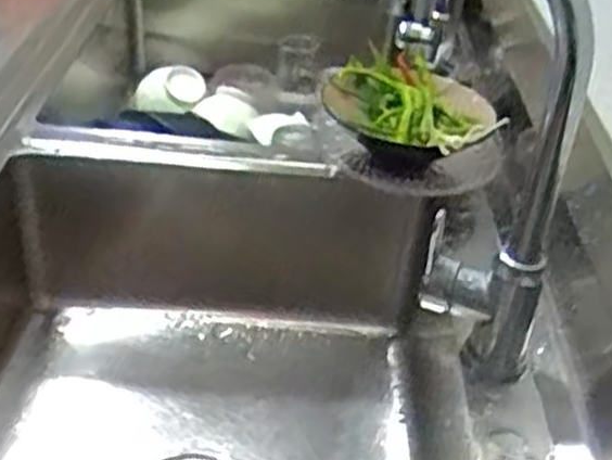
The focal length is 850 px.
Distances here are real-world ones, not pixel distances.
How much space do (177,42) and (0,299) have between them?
0.618 m

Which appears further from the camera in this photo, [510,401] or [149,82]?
[149,82]

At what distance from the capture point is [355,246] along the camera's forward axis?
87.9 centimetres

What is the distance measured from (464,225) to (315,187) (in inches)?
6.25

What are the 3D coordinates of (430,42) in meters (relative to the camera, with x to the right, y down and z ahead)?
(0.156, -0.235, 1.058)

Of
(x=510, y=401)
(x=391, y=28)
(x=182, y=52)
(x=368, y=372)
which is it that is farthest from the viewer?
(x=182, y=52)

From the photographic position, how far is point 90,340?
88.8 cm

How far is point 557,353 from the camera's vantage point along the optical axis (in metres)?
0.623

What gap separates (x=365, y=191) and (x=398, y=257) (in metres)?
0.082

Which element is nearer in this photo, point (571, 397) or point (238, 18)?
point (571, 397)

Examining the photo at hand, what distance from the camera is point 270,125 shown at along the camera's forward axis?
1133 millimetres

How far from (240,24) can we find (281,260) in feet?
1.890

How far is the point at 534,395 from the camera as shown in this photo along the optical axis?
23.61 inches

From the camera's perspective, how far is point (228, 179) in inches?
33.94

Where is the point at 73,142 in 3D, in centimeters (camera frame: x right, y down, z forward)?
(-22.4, -8.4, 83.8)

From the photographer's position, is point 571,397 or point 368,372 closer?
point 571,397

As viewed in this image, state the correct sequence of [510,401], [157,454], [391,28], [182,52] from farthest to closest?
1. [182,52]
2. [391,28]
3. [157,454]
4. [510,401]

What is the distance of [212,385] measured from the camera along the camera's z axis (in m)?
0.835

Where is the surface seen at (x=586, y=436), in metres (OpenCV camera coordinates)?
(0.192, 0.142, 0.567)

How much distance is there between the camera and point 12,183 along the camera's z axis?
85.8 centimetres

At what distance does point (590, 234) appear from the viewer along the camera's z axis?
0.629 metres

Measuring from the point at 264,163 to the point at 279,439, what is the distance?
0.268m

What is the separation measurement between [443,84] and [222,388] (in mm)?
397
